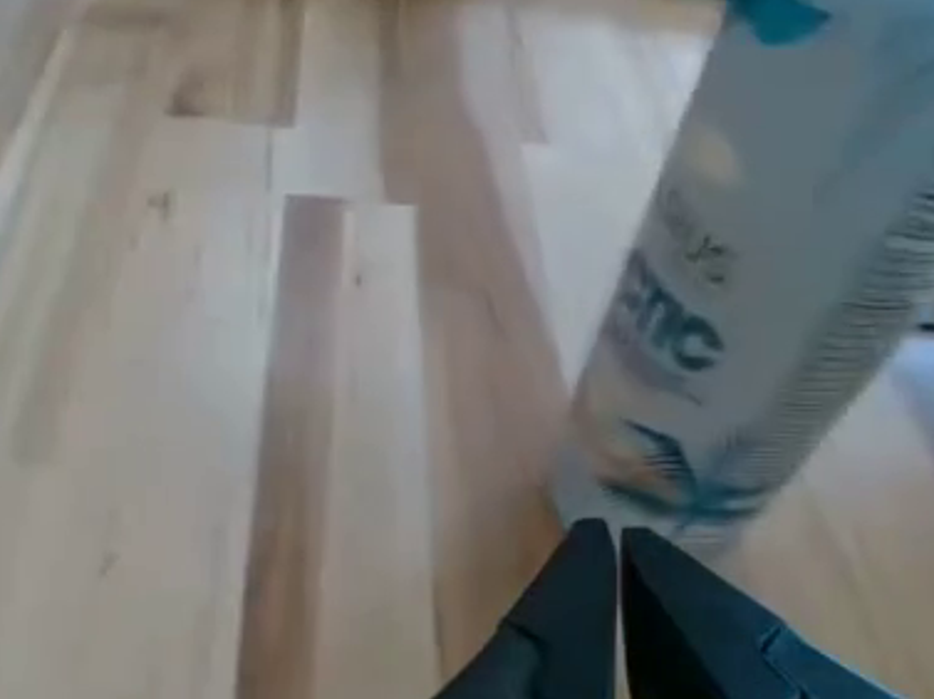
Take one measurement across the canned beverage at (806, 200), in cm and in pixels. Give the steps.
Actual size ≈ 5.6 cm
Edge pixels: (692, 105), (928, 302)
Apparent size = √((928 - 692)² + (302 - 105)²) = 307 px
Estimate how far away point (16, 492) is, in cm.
18.9
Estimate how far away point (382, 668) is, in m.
0.183
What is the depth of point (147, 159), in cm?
27.3
